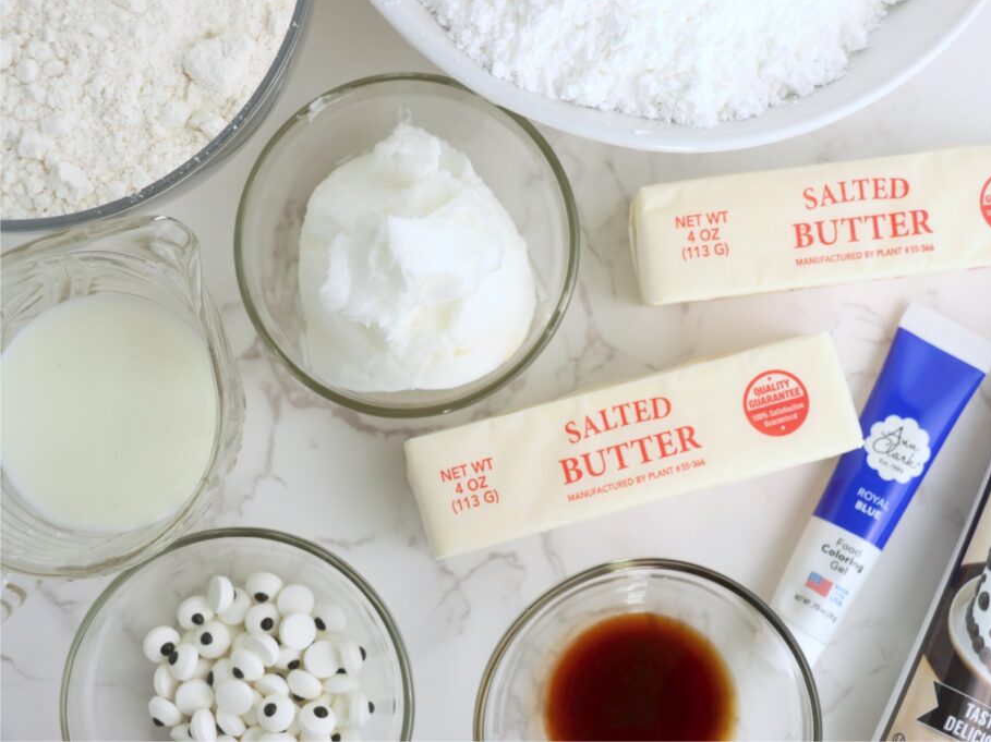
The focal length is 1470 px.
Along the viewing direction, how far away is the glass mixing bowl near 358,134? Reply in plain English.
Roughly 41.0 cm.

I want to know how far the quality guarantee seal near 776,403 is from the camera. Reply in plain English.
Looks like 39.4 cm.

How far back from the lens is the blue food coloring gel tube? Reply in plain English.
I'd estimate 40.5 cm.

For this image, is the surface at 373,539 less than 70 cm away from the camera?
Yes.

What's the distance from my viewpoint to the stick of salted butter near 632,445? Reply in plain English.
Roughly 39.5 cm from the viewpoint.

Work out how far the surface at 635,357 is from the camera's viewpoint. Reply in plain English.
Estimated at 41.9 cm.

Estimate depth: the surface at 420,636. Reply in plain English.
Close to 41.6 cm.

Does the surface at 656,540 fall at a range of less than 59 cm from the camera?
Yes.

